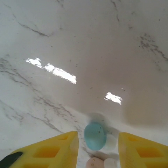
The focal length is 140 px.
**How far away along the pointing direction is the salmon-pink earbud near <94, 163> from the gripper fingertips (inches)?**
0.3 in

